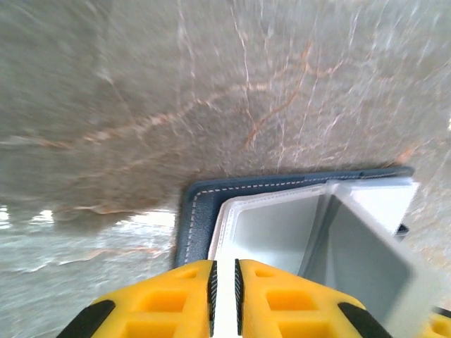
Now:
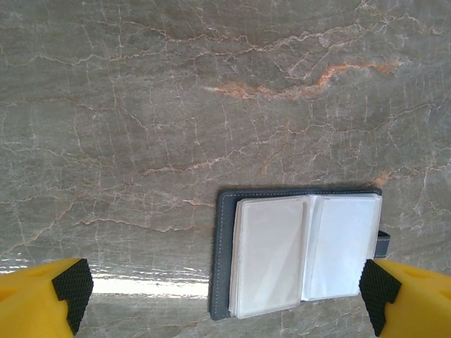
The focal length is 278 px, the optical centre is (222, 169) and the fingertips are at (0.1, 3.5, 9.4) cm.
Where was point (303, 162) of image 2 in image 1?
[317, 128]
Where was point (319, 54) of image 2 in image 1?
out of view
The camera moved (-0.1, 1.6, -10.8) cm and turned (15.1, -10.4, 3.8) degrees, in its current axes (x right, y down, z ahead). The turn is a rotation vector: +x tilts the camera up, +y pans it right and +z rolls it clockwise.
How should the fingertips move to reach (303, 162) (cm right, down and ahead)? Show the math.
In image 1: (317, 128)
Lens distortion: small
Corrected for the turn = (317, 128) rotated by (-15.1, 10.4, -3.8) degrees = (376, 193)
Disparity in x = 376 - 303 = 73 px
Pixels from centre = 376 - 222 = 154 px
Depth = (focal length * move right - pixels from centre * move ahead) / disparity = (278 * (-0.1) - 154 * (-10.8)) / 73 = (-27.8 - (-1663.2)) / 73 = 1635.4 / 73 = 22.4 cm
Right of the camera = (x - centre x) * depth / focal length = (303 - 222) * 22.4 / 278 = 6.5 cm
Down from the camera = (y - centre y) * depth / focal length = (162 - 169) * 22.4 / 278 = -0.6 cm
From the fingertips = (right, down, depth) - fingertips = (6.5, -0.6, 22.4) - (0.1, 3.5, 9.4) = (6.4, -4.1, 13.0) cm
Between the fingers? no
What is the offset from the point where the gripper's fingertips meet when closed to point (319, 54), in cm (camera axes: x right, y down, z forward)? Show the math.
In image 1: out of view, so can't triangulate
Estimated depth: about 21.1 cm
Right of the camera: about 7.5 cm
Down from the camera: about -8.8 cm
From the fingertips = (right, down, depth) - fingertips = (7.5, -8.8, 21.1) - (0.1, 3.5, 9.4) = (7.4, -12.3, 11.7) cm
Between the fingers? no
